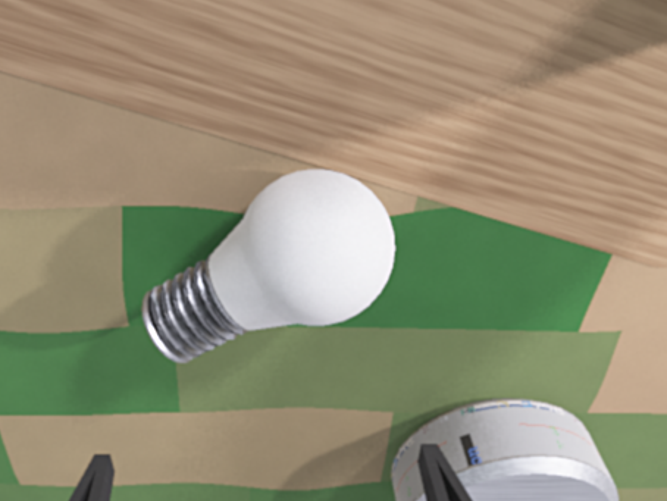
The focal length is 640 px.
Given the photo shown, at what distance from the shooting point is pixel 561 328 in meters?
0.243

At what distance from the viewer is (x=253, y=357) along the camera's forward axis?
0.778 ft

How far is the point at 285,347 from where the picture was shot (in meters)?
0.236

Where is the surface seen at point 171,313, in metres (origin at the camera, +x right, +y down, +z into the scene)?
(-0.048, 0.018, 0.181)

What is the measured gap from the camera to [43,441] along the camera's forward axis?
25.5cm

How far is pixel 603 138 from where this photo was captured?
0.645 feet

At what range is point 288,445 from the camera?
0.888 ft

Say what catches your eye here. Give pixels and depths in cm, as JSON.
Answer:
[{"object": "bulb", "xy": [279, 266], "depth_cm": 16.2}, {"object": "can", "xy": [513, 481], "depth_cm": 23.8}]

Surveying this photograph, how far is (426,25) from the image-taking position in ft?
0.561

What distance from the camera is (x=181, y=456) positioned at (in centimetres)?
26.9

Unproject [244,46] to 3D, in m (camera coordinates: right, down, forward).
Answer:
(-0.024, -0.054, 0.168)
